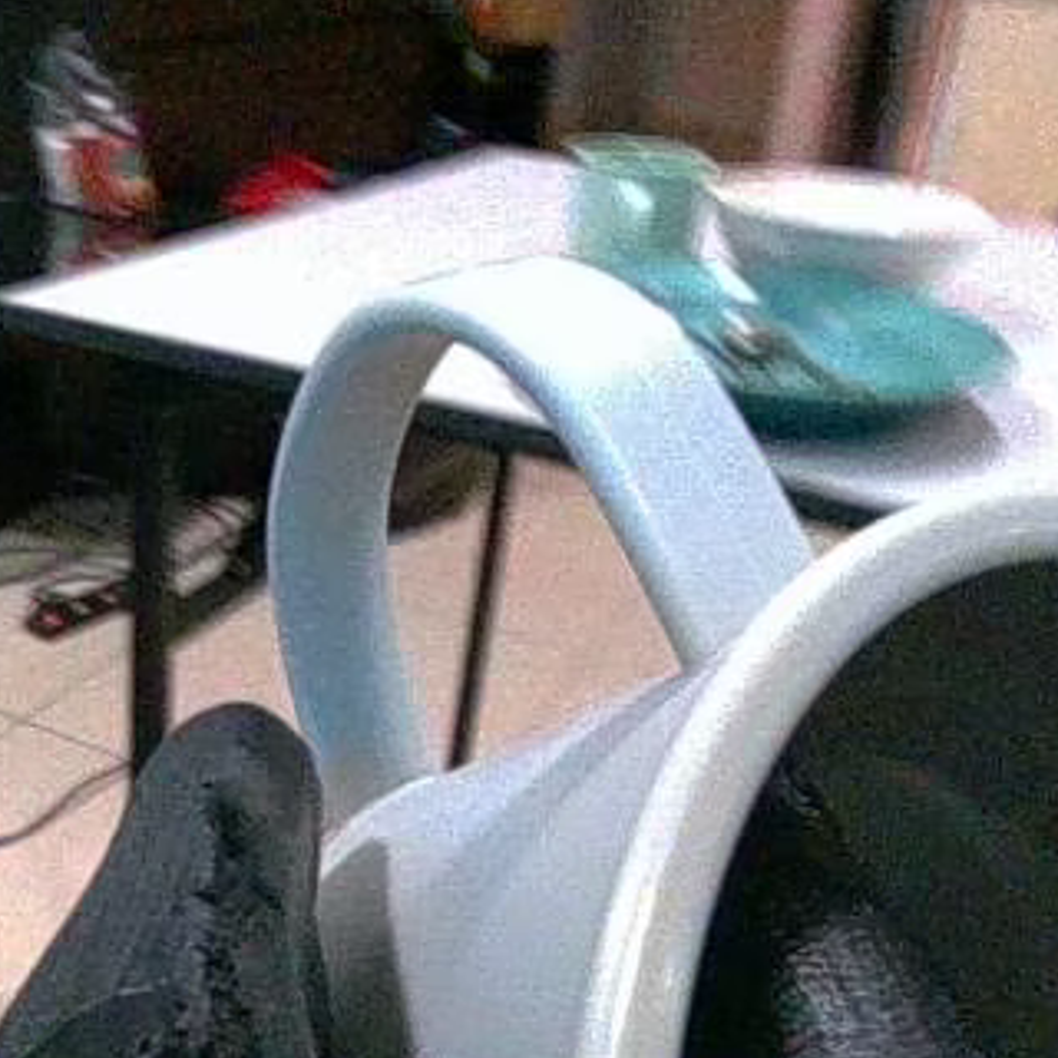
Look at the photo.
Q1. Someone ordered these by distance from the lens, farthest first: the handle, then the mug. Is that correct or wrong?
A. wrong
B. correct
A1. A. wrong

Q2. With only the camera's flash as light, would the mug receive less flash light than the handle?
A. yes
B. no
A2. A. yes

